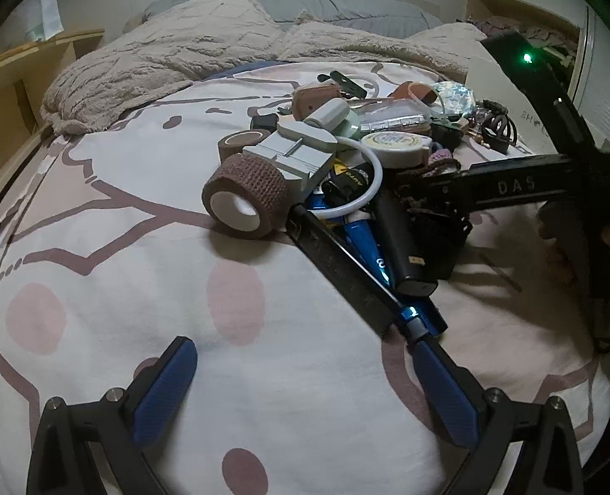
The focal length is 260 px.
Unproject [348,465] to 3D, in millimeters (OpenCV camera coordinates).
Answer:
(16, 77, 66)

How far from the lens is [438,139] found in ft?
0.650

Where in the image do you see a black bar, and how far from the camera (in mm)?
(340,264), 120 mm

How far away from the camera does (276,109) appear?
0.282 m

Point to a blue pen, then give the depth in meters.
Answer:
(414,314), 0.102 meters

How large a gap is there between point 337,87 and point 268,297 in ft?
0.687

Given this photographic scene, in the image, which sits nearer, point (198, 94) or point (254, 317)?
point (254, 317)

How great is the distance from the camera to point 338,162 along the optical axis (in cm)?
19.2

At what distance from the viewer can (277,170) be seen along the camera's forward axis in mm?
125

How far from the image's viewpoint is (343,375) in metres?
0.092

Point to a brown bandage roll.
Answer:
(246, 197)

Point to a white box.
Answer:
(515, 101)

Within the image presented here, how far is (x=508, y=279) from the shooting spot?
126mm

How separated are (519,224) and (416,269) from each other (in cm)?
14.0

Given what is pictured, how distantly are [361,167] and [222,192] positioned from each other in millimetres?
100

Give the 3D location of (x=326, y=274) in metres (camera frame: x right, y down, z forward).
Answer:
(0.011, 0.013, 0.126)

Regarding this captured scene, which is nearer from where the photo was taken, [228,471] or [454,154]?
[228,471]

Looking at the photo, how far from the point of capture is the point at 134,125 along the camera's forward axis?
0.258m

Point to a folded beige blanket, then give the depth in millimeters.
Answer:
(188,63), 382 millimeters

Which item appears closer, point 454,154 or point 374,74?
point 454,154

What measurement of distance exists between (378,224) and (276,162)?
0.220 feet

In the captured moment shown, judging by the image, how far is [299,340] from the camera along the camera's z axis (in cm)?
10.3
